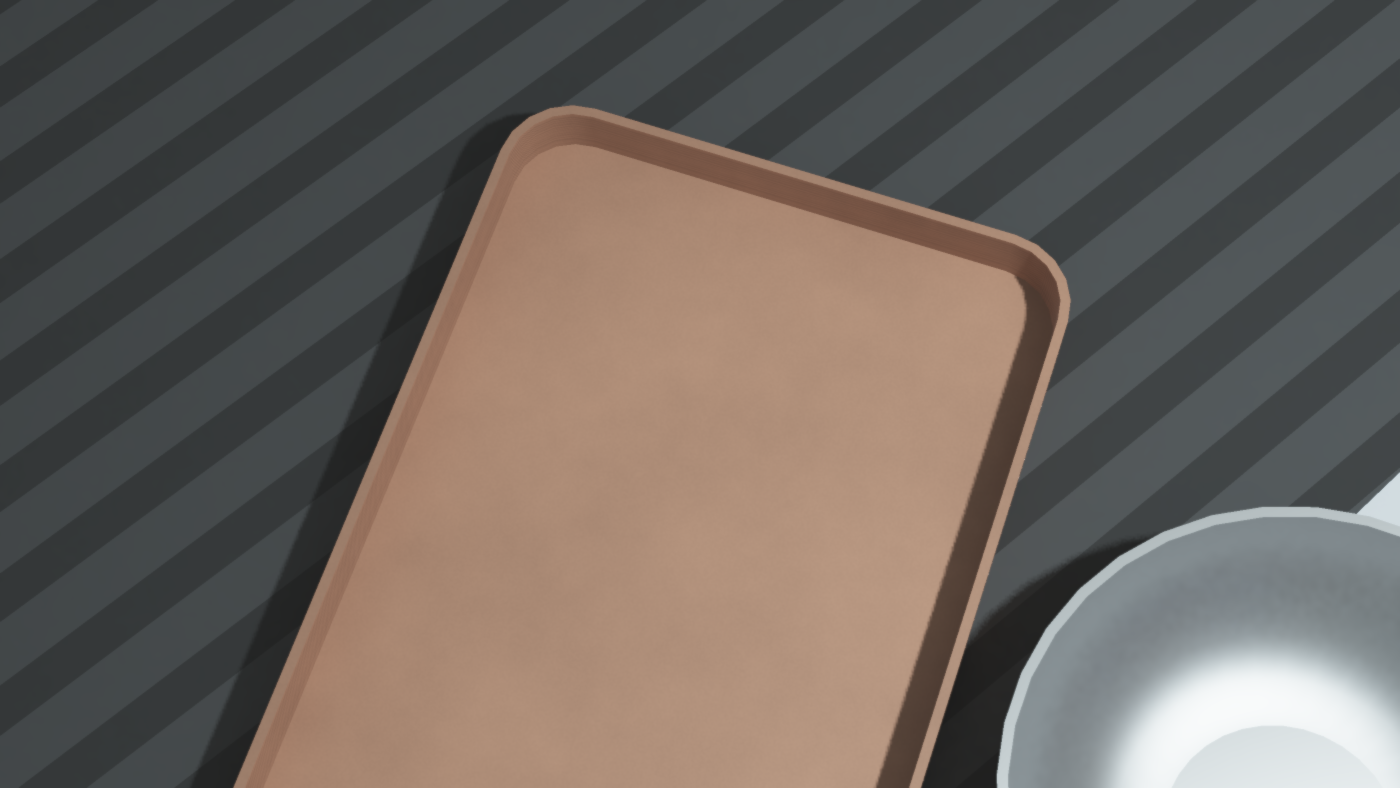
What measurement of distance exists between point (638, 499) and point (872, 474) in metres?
0.07

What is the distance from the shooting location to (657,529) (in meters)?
0.79

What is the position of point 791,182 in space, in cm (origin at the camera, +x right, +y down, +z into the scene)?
(2.9, -6.7, 82.0)

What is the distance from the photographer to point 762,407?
2.650 ft

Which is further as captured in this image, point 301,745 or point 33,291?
point 33,291

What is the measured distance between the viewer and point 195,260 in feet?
2.73

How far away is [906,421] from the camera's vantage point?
2.643 ft

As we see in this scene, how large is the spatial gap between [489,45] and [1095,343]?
8.77 inches

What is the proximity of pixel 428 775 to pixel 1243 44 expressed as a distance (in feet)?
1.18

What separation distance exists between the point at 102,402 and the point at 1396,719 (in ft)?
1.33

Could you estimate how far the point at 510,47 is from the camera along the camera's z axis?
86.1 centimetres

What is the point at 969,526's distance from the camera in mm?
792

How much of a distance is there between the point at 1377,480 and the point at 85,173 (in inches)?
16.64

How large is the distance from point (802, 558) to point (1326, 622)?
156 mm

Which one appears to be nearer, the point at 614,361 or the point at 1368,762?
the point at 1368,762

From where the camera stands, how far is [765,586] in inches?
30.91

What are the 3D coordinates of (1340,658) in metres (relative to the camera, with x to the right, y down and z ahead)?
(0.189, 0.078, 0.767)

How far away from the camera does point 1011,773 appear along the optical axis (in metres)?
0.72

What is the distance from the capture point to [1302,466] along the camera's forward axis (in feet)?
2.63

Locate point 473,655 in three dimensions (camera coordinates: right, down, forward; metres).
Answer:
(-0.068, 0.078, 0.777)
